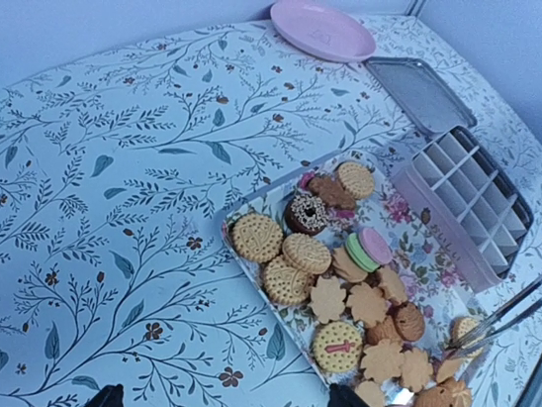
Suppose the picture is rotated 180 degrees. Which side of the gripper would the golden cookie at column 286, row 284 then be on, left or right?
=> left
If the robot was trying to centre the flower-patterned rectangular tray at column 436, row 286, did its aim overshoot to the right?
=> no
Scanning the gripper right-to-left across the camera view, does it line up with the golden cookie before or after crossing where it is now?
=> before
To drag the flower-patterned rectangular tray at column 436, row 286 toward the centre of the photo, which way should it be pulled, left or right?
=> left
